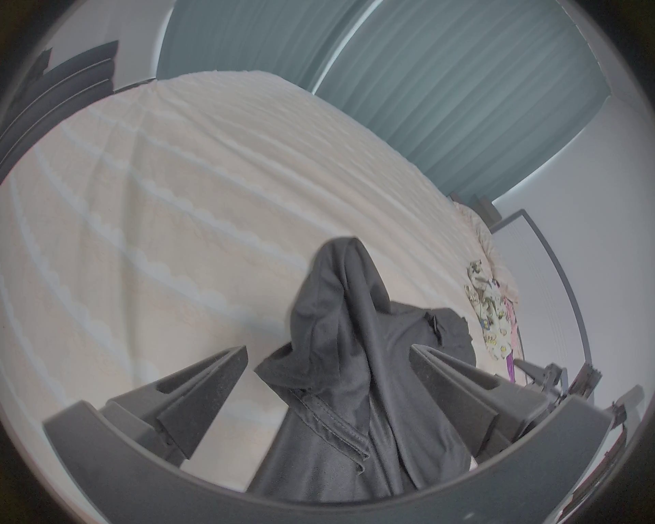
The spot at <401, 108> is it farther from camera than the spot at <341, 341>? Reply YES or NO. YES
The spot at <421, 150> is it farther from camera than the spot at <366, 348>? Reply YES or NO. YES
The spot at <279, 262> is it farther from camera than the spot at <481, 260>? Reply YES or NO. NO
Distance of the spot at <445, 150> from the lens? 1.067 m
